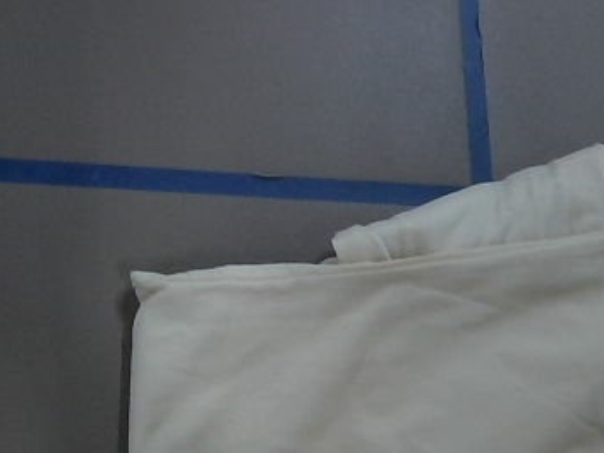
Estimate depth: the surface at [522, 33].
~362 mm

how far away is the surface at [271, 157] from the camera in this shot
~329 mm

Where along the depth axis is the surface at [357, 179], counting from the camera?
~332 mm

